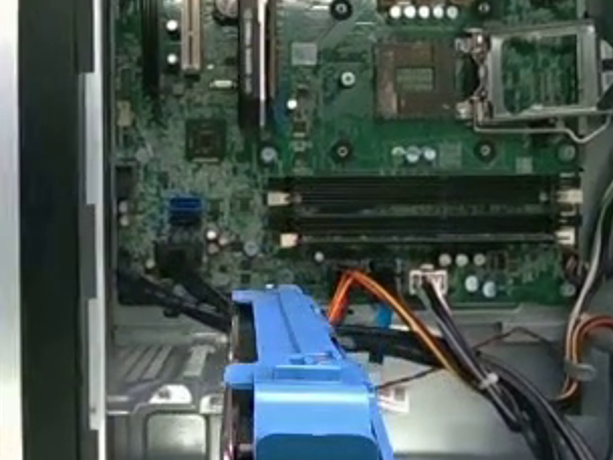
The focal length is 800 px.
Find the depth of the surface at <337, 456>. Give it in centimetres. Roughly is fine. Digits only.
11
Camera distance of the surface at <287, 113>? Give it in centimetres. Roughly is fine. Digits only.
42
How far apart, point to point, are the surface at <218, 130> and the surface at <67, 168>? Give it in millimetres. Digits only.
164
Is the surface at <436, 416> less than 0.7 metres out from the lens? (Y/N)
Y
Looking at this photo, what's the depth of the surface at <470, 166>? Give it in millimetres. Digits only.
428
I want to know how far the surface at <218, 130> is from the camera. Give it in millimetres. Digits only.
416
